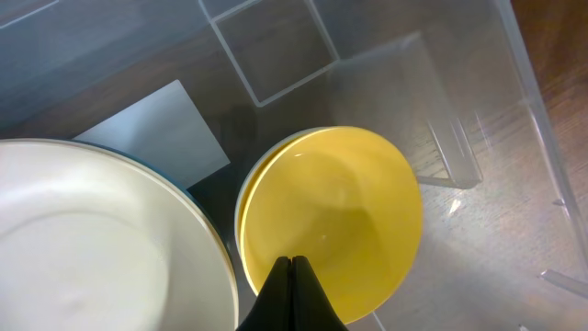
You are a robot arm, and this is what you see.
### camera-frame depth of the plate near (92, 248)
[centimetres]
The depth is 19.8 centimetres.

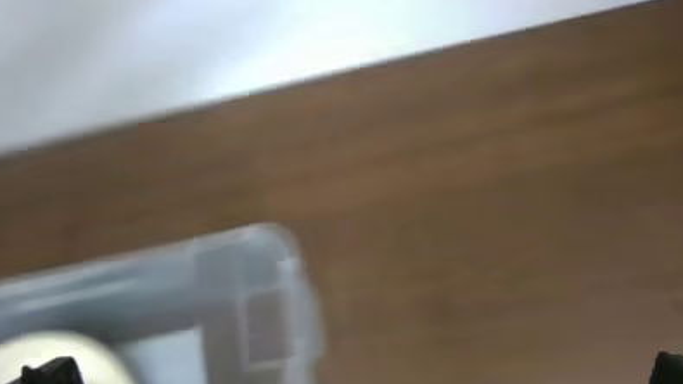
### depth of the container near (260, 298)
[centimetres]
The depth is 53.2 centimetres.

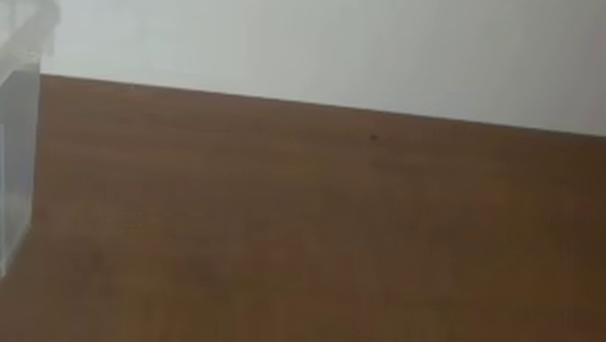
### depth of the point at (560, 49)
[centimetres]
The depth is 62.2 centimetres.

